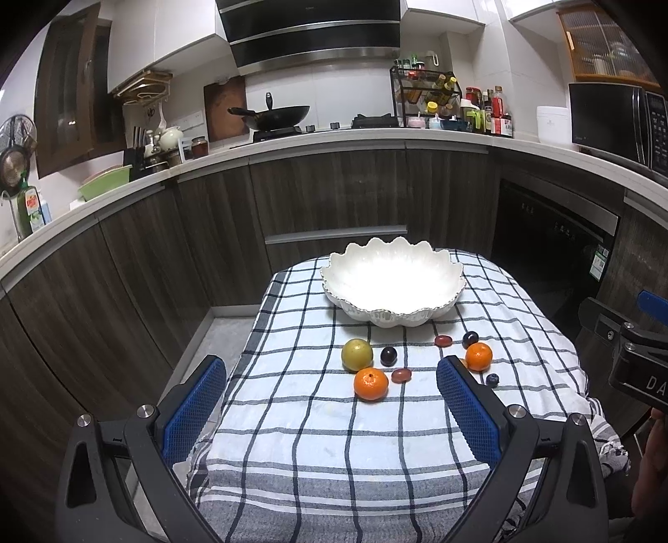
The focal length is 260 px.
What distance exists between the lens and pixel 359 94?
1127mm

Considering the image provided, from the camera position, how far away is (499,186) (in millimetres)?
812

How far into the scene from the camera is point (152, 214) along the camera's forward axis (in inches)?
31.24

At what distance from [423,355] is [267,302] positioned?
327 mm

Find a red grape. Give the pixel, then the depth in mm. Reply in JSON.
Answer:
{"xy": [443, 341], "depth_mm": 381}

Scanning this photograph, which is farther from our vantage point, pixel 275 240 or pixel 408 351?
pixel 275 240

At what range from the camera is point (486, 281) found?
509 mm

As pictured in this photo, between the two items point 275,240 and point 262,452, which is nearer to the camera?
point 262,452

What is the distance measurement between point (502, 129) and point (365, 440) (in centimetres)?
116.6

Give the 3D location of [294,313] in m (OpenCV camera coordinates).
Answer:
(-0.069, 0.058, 0.497)

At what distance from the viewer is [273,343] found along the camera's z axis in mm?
431

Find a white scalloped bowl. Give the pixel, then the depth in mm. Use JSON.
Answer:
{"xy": [392, 259], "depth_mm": 589}

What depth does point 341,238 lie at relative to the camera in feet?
3.33

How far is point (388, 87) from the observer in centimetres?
109.3

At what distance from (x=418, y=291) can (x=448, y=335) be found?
13.5 centimetres

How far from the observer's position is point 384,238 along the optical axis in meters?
1.01

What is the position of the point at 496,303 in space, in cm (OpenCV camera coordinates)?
(33.6, 3.9, 44.0)

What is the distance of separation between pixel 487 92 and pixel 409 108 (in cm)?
45.6

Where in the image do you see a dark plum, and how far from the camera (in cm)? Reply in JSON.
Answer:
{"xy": [388, 355], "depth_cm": 36.5}

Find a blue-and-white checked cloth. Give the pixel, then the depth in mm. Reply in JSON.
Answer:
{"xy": [334, 438], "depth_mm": 274}

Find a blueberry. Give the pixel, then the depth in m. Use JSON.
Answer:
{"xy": [493, 379], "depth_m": 0.292}

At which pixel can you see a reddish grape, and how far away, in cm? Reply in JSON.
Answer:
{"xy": [401, 374], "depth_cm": 33.5}

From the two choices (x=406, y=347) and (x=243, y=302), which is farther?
(x=243, y=302)
